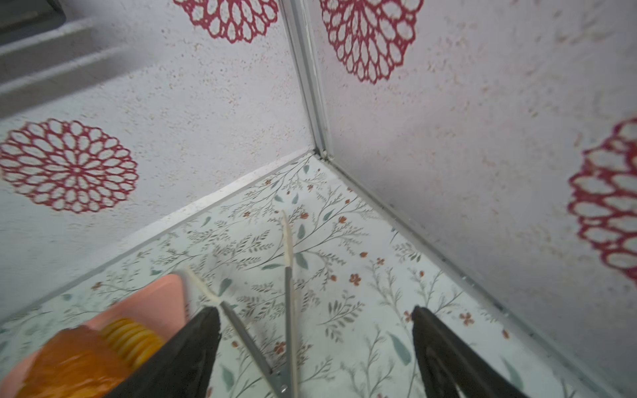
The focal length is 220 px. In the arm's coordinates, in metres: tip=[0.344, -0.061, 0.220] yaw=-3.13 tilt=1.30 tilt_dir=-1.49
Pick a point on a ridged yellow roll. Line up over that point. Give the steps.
Ridged yellow roll: pixel (131, 340)
Going straight down, the gripper lands at: (366, 396)
Gap right in the picture ~ -0.283 m
Gap up in the picture ~ 0.055 m
Picture right, in the arm's axes = (cos(yaw), sin(yaw)) = (cos(-3.13), sin(-3.13)) = (-1.000, -0.012)
Picture up, in the arm's axes = (-sin(yaw), cos(yaw)) = (0.012, -1.000)
Move = gap right * picture right + gap up * picture up = -0.283 * (-1.000, -0.012) + 0.055 * (0.012, -1.000) = (0.284, -0.052) m
Target = tip + move = (0.344, -0.061) + (0.284, -0.052) = (0.628, -0.113) m
Distance to move = sqrt(0.284**2 + (-0.052)**2) = 0.289 m
Lined up before moving (within 0.02 m)? 0.289 >= 0.02, so no
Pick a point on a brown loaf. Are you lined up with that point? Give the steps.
Brown loaf: pixel (78, 368)
Going straight down, the gripper lands at: (366, 396)
Gap right in the picture ~ -0.282 m
Gap up in the picture ~ 0.021 m
Picture right, in the arm's axes = (cos(yaw), sin(yaw)) = (cos(-3.13), sin(-3.13)) = (-1.000, -0.012)
Picture up, in the arm's axes = (-sin(yaw), cos(yaw)) = (0.012, -1.000)
Move = gap right * picture right + gap up * picture up = -0.282 * (-1.000, -0.012) + 0.021 * (0.012, -1.000) = (0.282, -0.018) m
Target = tip + move = (0.344, -0.061) + (0.282, -0.018) = (0.626, -0.079) m
Distance to move = sqrt(0.282**2 + (-0.018)**2) = 0.283 m
Lined up (within 0.02 m)? 0.283 >= 0.02, so no
